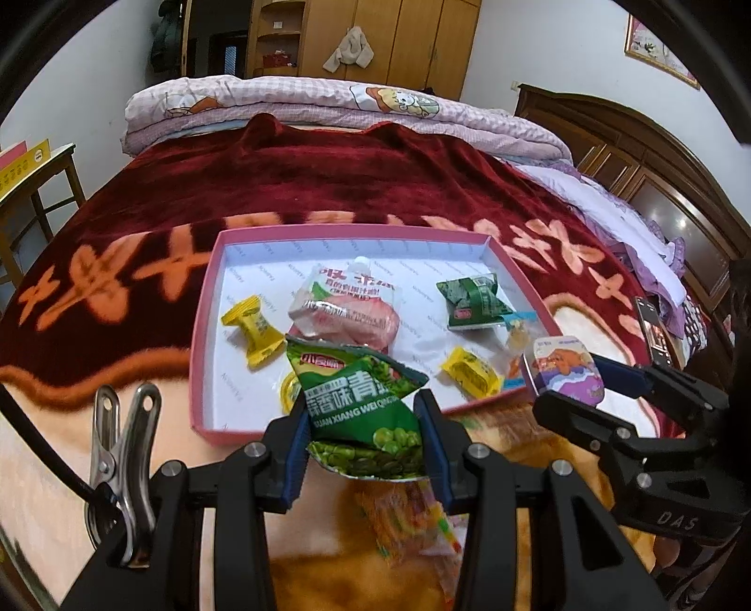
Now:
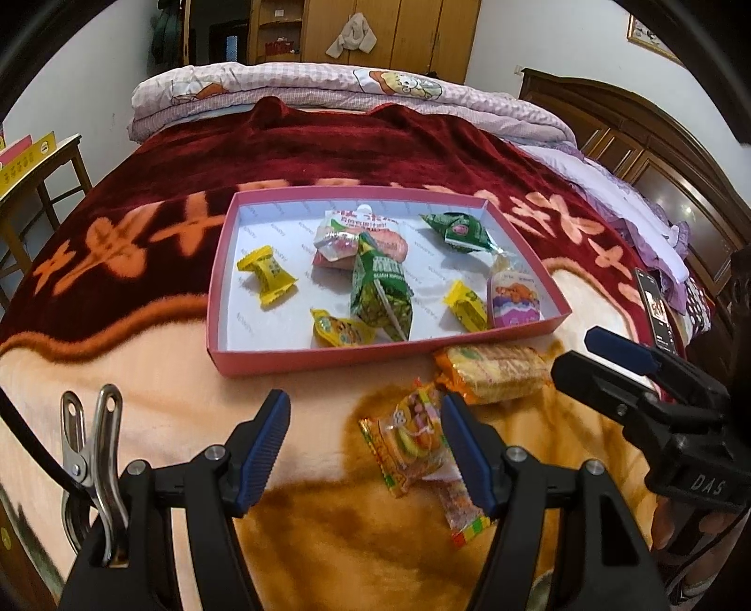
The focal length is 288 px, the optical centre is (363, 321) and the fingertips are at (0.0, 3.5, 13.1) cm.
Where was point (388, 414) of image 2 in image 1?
[384, 495]
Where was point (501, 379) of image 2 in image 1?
[502, 448]
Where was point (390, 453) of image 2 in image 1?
[386, 531]
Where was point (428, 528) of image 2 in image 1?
[422, 594]
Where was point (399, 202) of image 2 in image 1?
[397, 241]
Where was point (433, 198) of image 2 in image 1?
[432, 236]
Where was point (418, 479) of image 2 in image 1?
[414, 553]
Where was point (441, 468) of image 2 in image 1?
[437, 544]
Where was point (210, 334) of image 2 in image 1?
[193, 402]
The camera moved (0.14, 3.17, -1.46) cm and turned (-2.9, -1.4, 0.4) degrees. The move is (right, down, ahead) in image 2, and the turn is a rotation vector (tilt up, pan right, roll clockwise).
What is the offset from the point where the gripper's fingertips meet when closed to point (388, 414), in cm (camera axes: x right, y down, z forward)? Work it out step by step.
Same point in image 1: (384, 495)
Lens distortion: too large to triangulate
Depth: about 16.5 cm
Right of the camera: about 1.5 cm
Down from the camera: about 5.5 cm
Offset = (right, down, depth) - fingertips = (1.5, 5.5, 16.5) - (0.0, 3.5, 13.1) = (1.5, 2.0, 3.4) cm
Would the fingertips close on that exact spot? no
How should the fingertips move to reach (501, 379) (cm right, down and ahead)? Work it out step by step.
Same point in image 1: (502, 448)
Lens distortion: too large to triangulate
Depth: about 15.3 cm
Right of the camera: about 8.1 cm
Down from the camera: about 3.4 cm
Offset = (right, down, depth) - fingertips = (8.1, 3.4, 15.3) - (0.0, 3.5, 13.1) = (8.1, -0.1, 2.2) cm
Would the fingertips close on that exact spot? no
